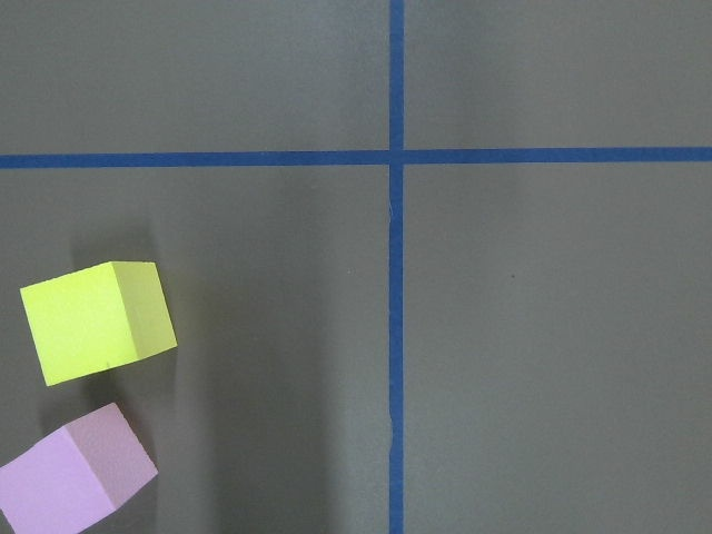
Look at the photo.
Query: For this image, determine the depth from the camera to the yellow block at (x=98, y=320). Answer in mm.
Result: roughly 310 mm
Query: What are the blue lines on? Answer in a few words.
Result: On the grey surface
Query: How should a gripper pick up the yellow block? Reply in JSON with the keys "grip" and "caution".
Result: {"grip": "close the jaws on two opposite side faces, turned to match the block's tilt", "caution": "squeeze gently and avoid knocking the neighbouring block"}
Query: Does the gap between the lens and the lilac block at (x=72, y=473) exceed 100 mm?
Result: yep
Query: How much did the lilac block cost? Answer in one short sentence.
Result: I can't tell its price from a photo.
